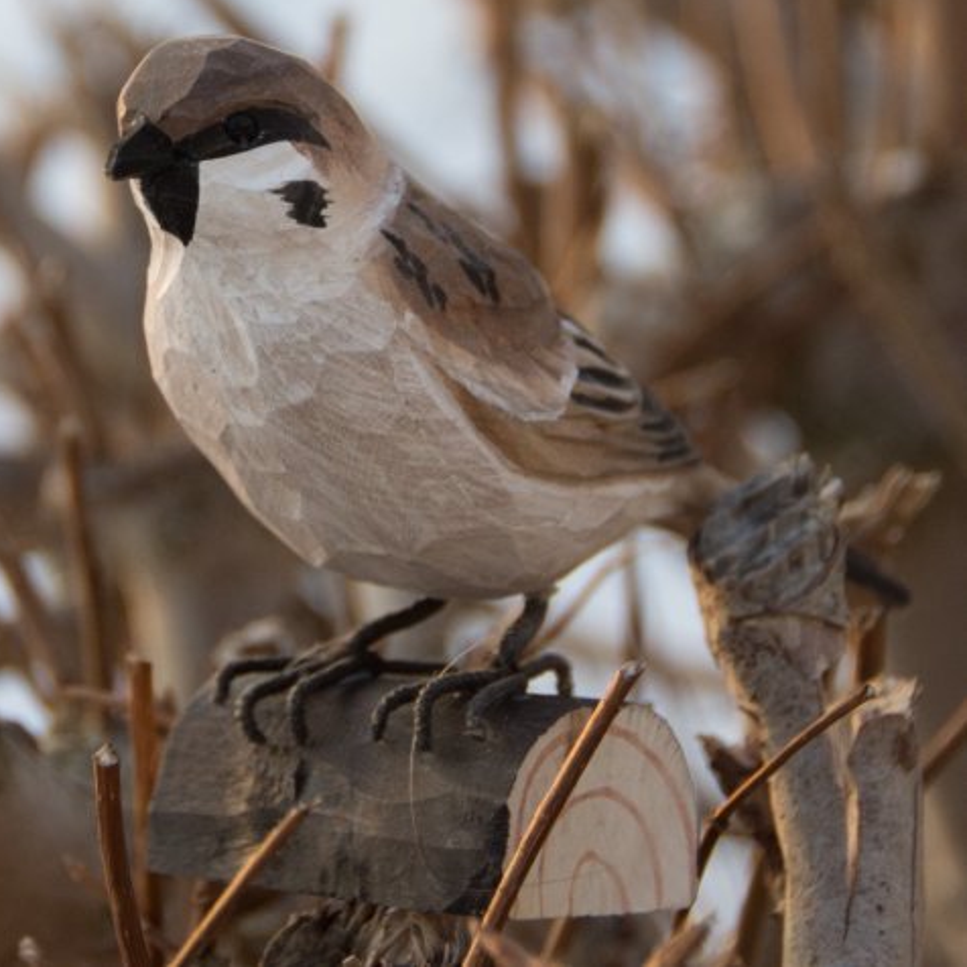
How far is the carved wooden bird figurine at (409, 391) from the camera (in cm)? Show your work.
Opposite edges: (142, 58), (609, 547)
Actual span ≈ 8.3 cm
Apparent span = √((609 - 142)² + (547 - 58)²) = 676 px
Focal length ≈ 27710 px
Distance = focal length × actual span / apparent span = 27710 × 8.3 / 676 = 340.2 cm
